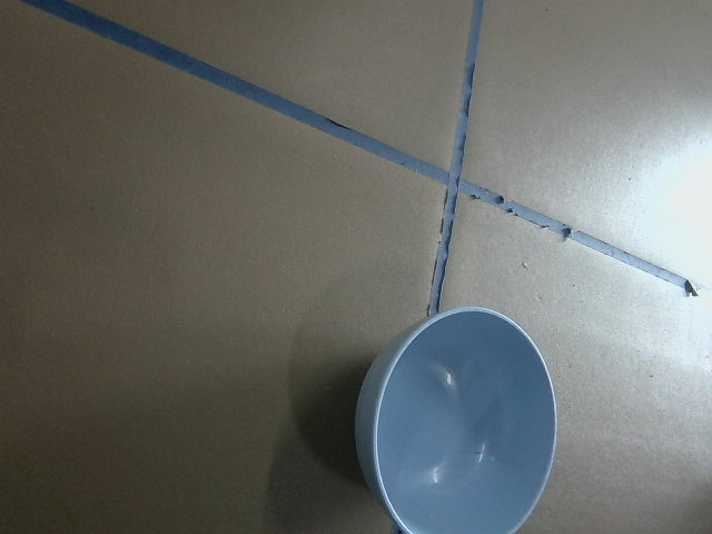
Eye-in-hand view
[request] what is distance of the point at column 308, row 405 to the camera
Report lengths in centimetres.
[reply] 30.0 cm
[request] Estimate the camera's range to the point at column 414, row 303. Report lengths in centimetres.
[reply] 34.4 cm
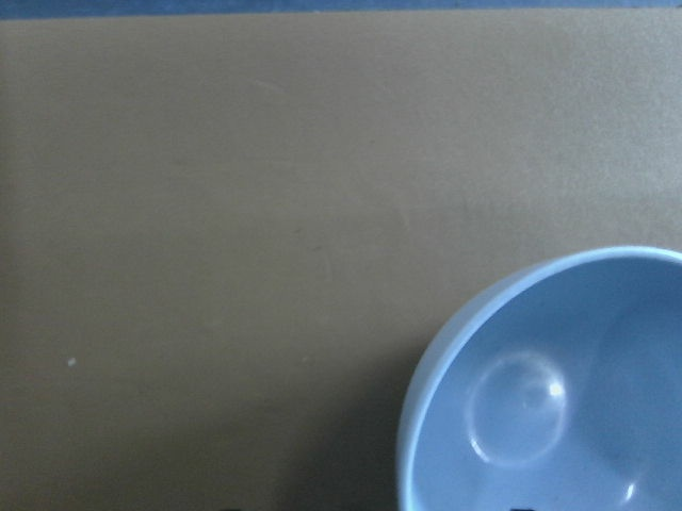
[request] what is distance of the point at column 152, row 73 to the camera
Report lengths in centimetres.
[reply] 17.4 cm
[request] Estimate the camera's range to the point at column 172, row 279. Report lengths in centimetres.
[reply] 17.8 cm
